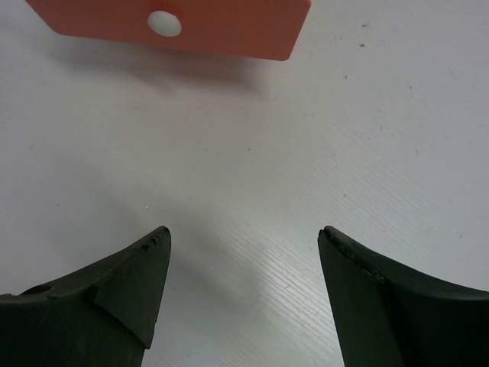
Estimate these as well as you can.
Along the gripper's pointing direction, the orange drawer seen at (255,28) lies ahead of the fingertips by 5 inches.
